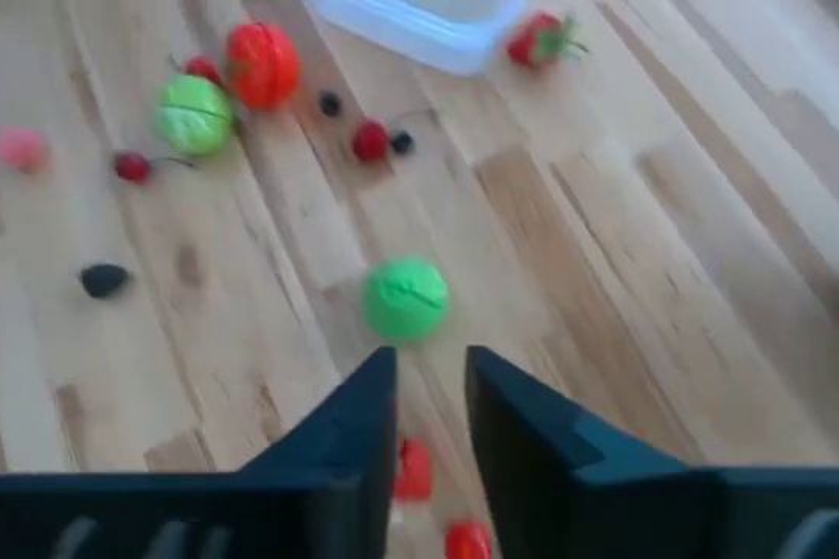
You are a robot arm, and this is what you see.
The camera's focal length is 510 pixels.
After a left-right mirror of this image, would the green round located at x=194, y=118 sit in the left or right half?
(A) right
(B) left
A
Suppose the image is cut down the middle and the two halves trade places. Would the green round then sit in the left-hand half?
(A) no
(B) yes
A
Which way, right or left, would I slide the gripper in a photo edit to move it away from the strawberry located at x=543, y=41?
(A) left
(B) right
A
